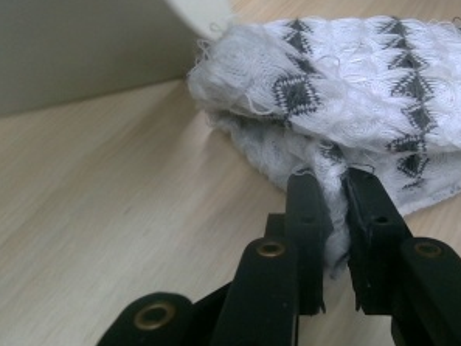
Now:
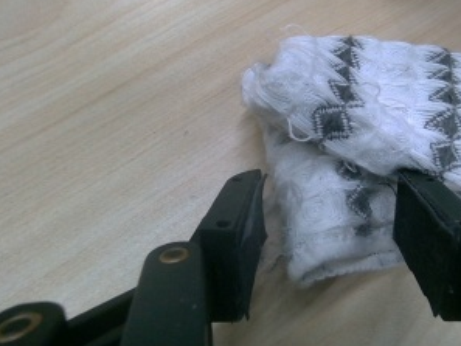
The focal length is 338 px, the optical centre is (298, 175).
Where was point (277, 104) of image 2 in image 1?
moved
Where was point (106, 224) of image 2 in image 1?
out of view
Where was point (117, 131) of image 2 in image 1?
out of view
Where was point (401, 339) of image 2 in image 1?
out of view
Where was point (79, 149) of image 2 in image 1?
out of view
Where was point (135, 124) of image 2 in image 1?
out of view
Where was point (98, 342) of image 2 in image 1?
on the gripper
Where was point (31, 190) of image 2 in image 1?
out of view
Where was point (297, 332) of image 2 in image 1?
out of view
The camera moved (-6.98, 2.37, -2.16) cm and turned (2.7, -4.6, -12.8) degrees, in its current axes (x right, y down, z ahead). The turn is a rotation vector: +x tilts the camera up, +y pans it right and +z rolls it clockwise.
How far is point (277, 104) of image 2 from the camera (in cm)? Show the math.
In image 1: it moved, so can't triangulate
Depth by eye ≈ 9.5 cm
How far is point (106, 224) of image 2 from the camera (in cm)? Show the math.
In image 1: out of view, so can't triangulate
Depth by eye ≈ 11.3 cm
